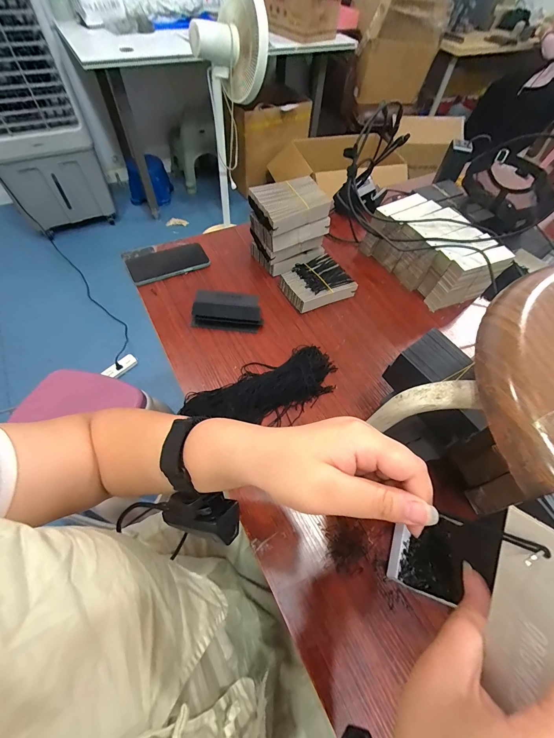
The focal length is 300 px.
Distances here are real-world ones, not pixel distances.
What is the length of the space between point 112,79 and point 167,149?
70.4 cm

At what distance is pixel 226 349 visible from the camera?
54.4cm

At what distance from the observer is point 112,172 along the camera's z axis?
2.05 meters

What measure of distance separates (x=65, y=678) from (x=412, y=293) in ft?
2.37

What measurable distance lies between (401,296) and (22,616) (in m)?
0.70

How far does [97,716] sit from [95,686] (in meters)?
0.01

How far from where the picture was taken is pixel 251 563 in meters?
0.52

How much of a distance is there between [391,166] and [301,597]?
214.2cm

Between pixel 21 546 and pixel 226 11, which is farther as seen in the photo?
pixel 226 11

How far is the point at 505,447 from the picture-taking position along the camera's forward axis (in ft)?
0.57

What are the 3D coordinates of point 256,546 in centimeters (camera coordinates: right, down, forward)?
(-2.6, 22.7, 38.4)

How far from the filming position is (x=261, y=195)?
21.72 inches

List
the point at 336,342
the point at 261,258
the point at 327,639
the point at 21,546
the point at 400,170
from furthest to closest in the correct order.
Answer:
the point at 400,170
the point at 261,258
the point at 336,342
the point at 327,639
the point at 21,546

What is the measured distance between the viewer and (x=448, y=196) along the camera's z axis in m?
0.73

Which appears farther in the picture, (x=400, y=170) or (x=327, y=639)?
(x=400, y=170)

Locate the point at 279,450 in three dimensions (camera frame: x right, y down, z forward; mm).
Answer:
(2, 54, 199)

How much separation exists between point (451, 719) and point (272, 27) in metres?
2.33

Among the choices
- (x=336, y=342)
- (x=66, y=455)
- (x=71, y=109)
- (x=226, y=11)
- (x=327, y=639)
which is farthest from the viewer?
(x=71, y=109)

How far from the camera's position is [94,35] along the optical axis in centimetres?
160.2

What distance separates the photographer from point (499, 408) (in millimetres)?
182

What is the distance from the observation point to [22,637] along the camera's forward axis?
6.08 inches

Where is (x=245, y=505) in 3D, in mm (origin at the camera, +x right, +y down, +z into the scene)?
(-43, 184, 406)

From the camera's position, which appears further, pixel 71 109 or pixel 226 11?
pixel 71 109
